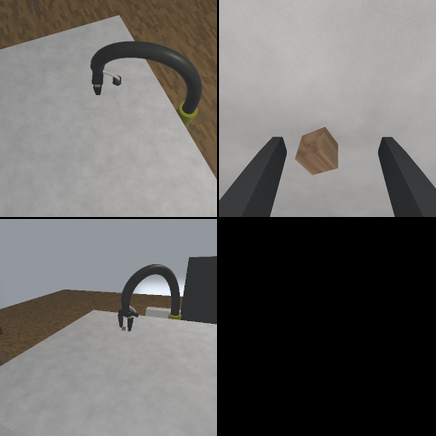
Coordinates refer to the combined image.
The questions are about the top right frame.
In this photo, of point (x=296, y=149) and the cube seen at (x=318, y=152), the more distant one is point (x=296, y=149).
From point (x=220, y=28) to point (x=405, y=76) it is 98 mm.
Point (x=420, y=166) lies at a distance from the cube seen at (x=318, y=152) of about 99 mm.
Checking point (x=267, y=116) against point (x=220, y=28), the farther from the camera turns out to be point (x=267, y=116).
The distance from point (x=299, y=41) to point (x=267, y=116) is 57 mm.
The camera is separated from point (x=420, y=166) by 119 mm.
